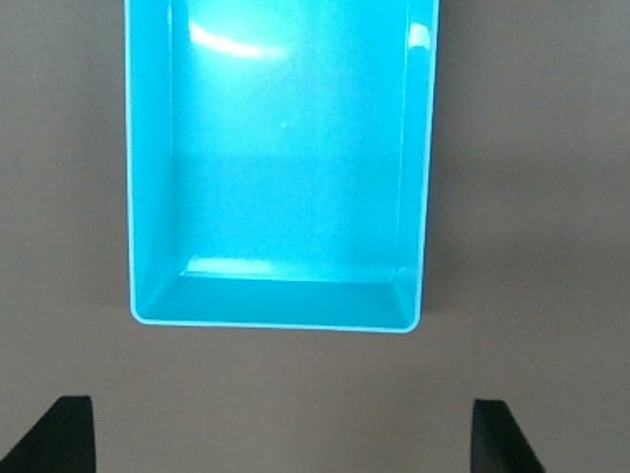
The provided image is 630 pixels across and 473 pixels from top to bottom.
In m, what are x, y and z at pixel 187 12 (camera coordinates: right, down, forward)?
(-0.117, -0.207, 0.579)

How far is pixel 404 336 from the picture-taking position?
64.9cm

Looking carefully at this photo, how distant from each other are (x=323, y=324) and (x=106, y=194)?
0.819 ft

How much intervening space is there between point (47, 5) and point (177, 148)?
0.177 m

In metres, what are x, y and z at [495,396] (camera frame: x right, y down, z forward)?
(0.184, 0.162, 0.662)

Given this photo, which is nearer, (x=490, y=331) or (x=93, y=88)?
(x=93, y=88)

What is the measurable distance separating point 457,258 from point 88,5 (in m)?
0.423

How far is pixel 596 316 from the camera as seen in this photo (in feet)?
2.100

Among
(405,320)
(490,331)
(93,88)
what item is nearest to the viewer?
(405,320)

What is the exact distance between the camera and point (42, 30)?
586mm

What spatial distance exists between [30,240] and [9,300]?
0.067 m

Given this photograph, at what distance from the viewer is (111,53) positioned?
58.9cm

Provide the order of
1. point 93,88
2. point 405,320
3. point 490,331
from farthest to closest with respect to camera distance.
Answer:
point 490,331 > point 93,88 > point 405,320

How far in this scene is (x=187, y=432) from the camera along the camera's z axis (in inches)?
26.68

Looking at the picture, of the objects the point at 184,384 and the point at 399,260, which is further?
the point at 184,384

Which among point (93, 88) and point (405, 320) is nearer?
point (405, 320)

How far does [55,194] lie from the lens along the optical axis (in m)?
0.622

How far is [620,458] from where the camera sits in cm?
67.6

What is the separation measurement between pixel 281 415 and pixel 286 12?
0.401 m

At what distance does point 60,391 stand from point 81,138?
26.2cm

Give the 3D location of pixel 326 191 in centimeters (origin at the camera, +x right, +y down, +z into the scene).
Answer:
(1.1, -4.5, 61.7)

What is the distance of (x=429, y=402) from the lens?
0.665 m

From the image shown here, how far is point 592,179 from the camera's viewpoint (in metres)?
0.608
